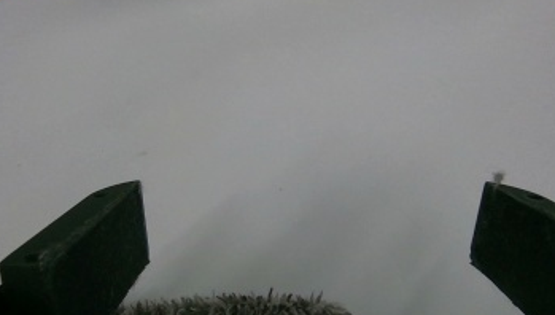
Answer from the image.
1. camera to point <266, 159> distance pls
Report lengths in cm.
18.4 cm
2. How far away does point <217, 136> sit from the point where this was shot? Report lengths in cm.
19.8 cm
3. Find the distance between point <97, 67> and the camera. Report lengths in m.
0.246 m
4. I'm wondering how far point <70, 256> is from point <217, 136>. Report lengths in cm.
13.8 cm
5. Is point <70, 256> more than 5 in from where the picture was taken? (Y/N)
N
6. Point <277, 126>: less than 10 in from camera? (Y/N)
Y
